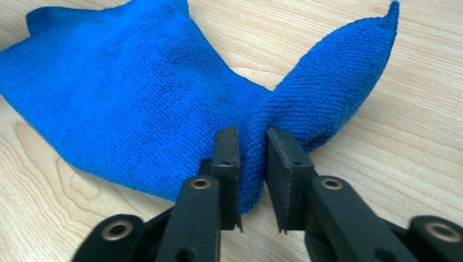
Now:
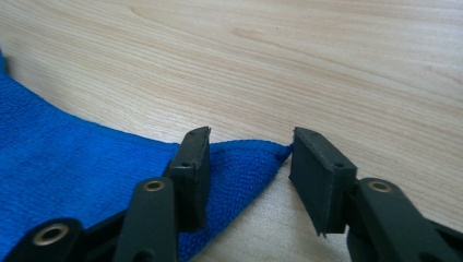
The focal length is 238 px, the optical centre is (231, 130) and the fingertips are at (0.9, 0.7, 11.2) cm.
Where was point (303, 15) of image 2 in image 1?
[442, 1]
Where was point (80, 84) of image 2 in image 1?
[236, 35]
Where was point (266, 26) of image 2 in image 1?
[406, 7]
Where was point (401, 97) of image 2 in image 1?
out of view
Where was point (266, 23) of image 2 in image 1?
[406, 5]
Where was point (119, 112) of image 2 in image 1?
[275, 59]
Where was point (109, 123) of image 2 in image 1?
[266, 65]
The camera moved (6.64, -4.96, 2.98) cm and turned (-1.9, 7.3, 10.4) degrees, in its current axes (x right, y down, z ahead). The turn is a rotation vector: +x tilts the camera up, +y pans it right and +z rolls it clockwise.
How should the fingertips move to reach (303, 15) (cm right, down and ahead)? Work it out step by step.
Same point in image 1: (442, 1)
Lens distortion: small
Corrected for the turn = (442, 1) rotated by (1.9, -7.3, -10.4) degrees = (372, -28)
Parallax in x = 372 − 303 = 69 px
Pixels from centre = 372 − 231 = 141 px
Depth = (focal length × move right − pixels from centre × move ahead) / parallax = (238 × 6.64 − 141 × 2.98) / 69 = (1580.32 − 420.18) / 69 = 1160.14 / 69 = 16.8 cm
Right of the camera = (x − centre x) × depth / focal length = (303 − 231) × 16.8 / 238 = 5.1 cm
Down from the camera = (y − centre y) × depth / focal length = (15 − 130) × 16.8 / 238 = -8.1 cm
From the fingertips = (right, down, depth) − fingertips = (5.1, -8.1, 16.8) − (0.9, 0.7, 11.2) = (4.2, -8.8, 5.6) cm
Between the fingers? no
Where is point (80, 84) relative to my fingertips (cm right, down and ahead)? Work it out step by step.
Same point in image 1: (236, 35)
Lens distortion: small
Corrected for the turn = (236, 35) rotated by (1.9, -7.3, -10.4) degrees = (187, 28)
Parallax in x = 187 − 80 = 107 px
Pixels from centre = 187 − 231 = -44 px
Depth = (focal length × move right − pixels from centre × move ahead) / parallax = (238 × 6.64 − (-44) × 2.98) / 107 = (1580.32 − (-131.12)) / 107 = 1711.44 / 107 = 16.0 cm
Right of the camera = (x − centre x) × depth / focal length = (80 − 231) × 16.0 / 238 = -10.2 cm
Down from the camera = (y − centre y) × depth / focal length = (84 − 130) × 16.0 / 238 = -3.1 cm
From the fingertips = (right, down, depth) − fingertips = (-10.2, -3.1, 16.0) − (0.9, 0.7, 11.2) = (-11.1, -3.8, 4.8) cm
Between the fingers? no
